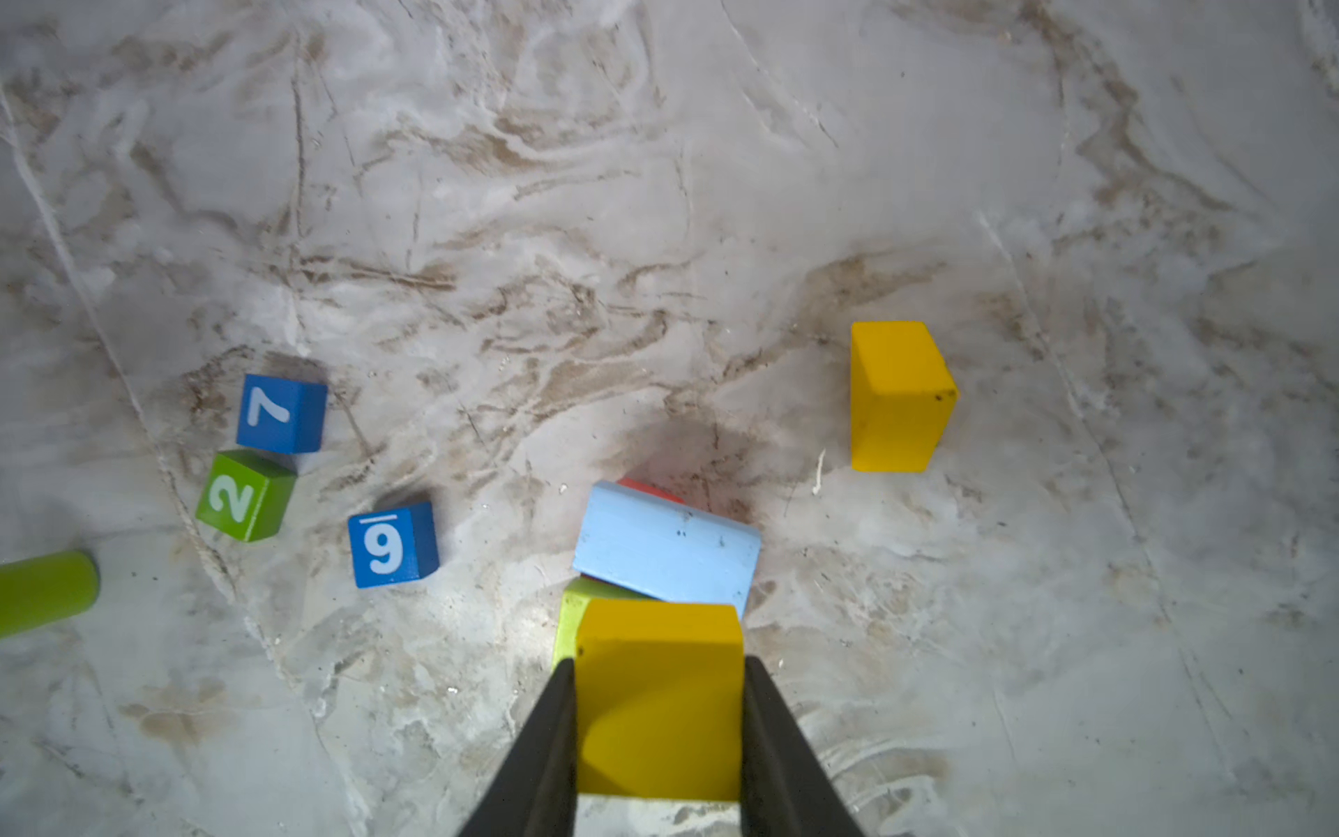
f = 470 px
If the yellow block at pixel (x=657, y=652) were picked up and set down at the blue cube at pixel (x=281, y=423), it would have traveled across the image to the left.
The green cube at pixel (x=248, y=486), when compared with the yellow block at pixel (x=657, y=652) in the photo, sits on the left.
Vertical direction in the photo, the yellow block at pixel (x=657, y=652) to the blue cube at pixel (x=281, y=423): up.
